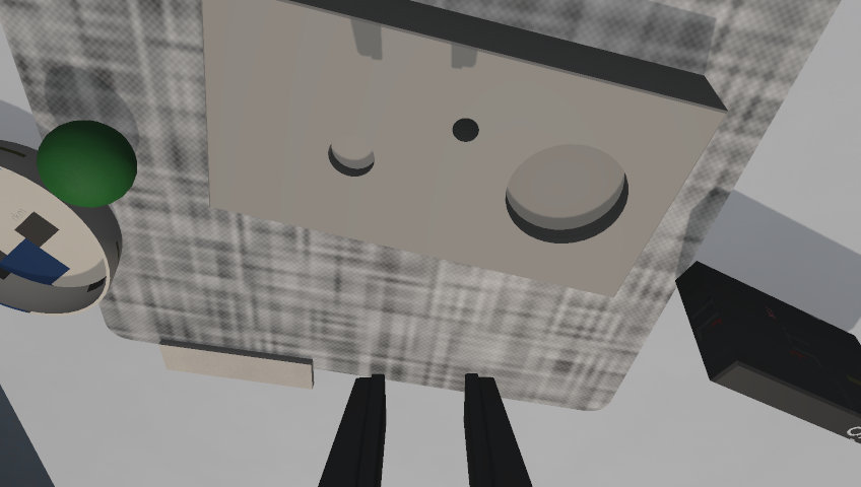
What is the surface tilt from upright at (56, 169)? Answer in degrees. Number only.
66

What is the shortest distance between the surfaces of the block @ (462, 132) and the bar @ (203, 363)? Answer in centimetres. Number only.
8.7

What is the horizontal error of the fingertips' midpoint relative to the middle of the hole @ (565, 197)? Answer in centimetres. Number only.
3.2

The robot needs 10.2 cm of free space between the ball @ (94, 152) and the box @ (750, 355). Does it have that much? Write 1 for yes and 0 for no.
1

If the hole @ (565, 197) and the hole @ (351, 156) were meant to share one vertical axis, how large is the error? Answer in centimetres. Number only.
5.8

